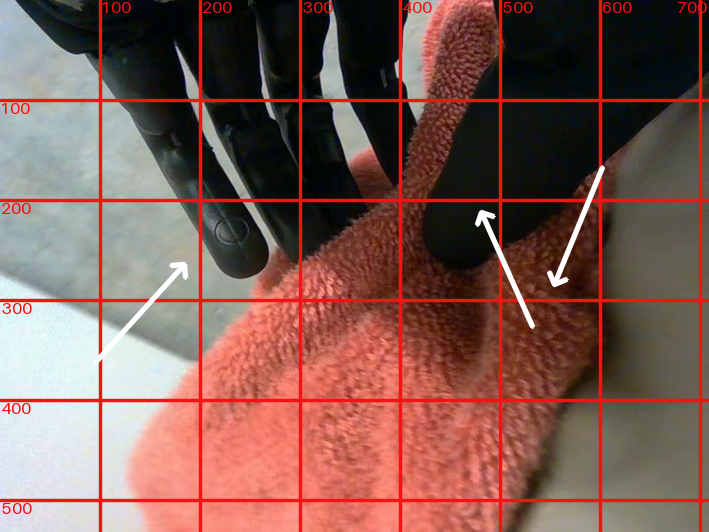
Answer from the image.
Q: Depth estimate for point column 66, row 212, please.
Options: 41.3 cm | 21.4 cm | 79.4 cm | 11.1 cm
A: 41.3 cm
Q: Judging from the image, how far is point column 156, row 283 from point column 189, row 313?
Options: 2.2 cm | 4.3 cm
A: 4.3 cm
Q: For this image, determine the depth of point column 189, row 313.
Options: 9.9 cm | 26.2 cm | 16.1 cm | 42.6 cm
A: 42.6 cm
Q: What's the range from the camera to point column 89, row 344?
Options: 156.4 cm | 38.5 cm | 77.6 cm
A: 38.5 cm
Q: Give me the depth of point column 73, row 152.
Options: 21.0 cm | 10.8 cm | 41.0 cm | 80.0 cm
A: 41.0 cm
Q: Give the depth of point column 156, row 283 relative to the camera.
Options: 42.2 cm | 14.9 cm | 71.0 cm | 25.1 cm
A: 42.2 cm
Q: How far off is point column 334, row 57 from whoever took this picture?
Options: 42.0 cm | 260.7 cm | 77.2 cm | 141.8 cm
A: 42.0 cm
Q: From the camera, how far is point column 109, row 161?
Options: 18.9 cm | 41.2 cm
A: 41.2 cm
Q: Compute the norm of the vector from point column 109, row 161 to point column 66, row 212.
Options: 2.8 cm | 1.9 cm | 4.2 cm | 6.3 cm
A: 6.3 cm
